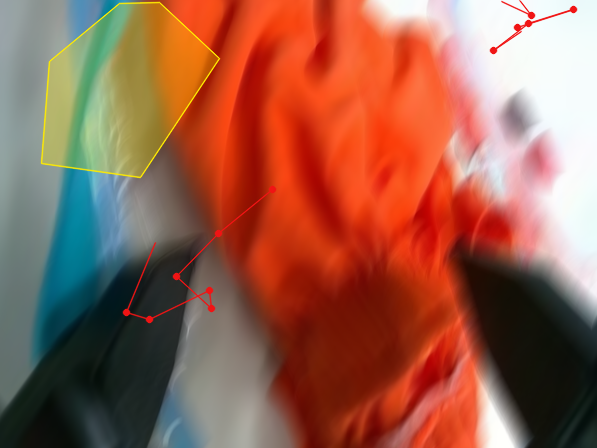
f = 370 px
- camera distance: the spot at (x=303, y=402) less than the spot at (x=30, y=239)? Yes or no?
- no
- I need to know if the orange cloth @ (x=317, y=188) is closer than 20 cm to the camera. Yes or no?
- yes
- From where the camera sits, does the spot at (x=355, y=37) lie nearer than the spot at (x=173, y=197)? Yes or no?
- no
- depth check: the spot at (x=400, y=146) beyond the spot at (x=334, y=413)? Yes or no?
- yes
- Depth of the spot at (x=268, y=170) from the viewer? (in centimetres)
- 9.4 cm
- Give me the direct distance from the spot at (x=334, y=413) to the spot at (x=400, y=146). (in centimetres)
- 9.1 cm
